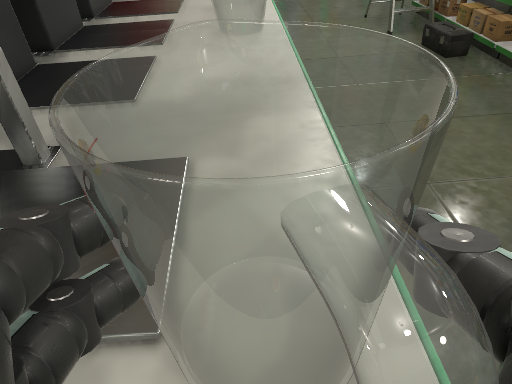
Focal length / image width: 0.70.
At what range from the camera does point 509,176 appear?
1.715m

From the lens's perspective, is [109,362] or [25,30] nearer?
[109,362]

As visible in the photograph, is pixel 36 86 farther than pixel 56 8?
No

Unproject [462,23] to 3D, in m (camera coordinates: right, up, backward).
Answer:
(1.824, 1.489, -3.245)

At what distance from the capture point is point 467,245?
0.113m

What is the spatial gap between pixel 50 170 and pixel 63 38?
467mm

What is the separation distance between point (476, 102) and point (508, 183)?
34.32 inches

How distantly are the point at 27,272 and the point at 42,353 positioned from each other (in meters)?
0.026

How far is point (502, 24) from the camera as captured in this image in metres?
2.767

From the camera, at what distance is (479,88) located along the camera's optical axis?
248.4cm

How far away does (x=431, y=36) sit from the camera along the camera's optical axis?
3.090m

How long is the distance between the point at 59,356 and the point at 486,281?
4.87 inches

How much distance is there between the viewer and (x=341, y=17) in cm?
415.3

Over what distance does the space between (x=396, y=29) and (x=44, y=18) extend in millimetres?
3764

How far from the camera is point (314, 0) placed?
4929 mm

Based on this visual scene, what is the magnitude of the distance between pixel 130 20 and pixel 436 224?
85.2 cm

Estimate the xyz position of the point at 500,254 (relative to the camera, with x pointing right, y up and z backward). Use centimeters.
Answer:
(7.0, -1.8, -10.5)

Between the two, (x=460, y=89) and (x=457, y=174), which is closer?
(x=457, y=174)

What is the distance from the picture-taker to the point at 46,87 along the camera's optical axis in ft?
1.657

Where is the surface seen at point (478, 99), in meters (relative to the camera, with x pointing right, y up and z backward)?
(1.427, 0.593, -2.356)

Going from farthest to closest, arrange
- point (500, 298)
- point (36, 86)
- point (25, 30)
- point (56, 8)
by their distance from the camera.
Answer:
point (56, 8) → point (25, 30) → point (36, 86) → point (500, 298)

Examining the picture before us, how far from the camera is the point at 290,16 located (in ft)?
14.169

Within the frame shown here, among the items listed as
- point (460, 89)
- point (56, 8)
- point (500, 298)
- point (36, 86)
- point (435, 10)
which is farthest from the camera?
point (435, 10)
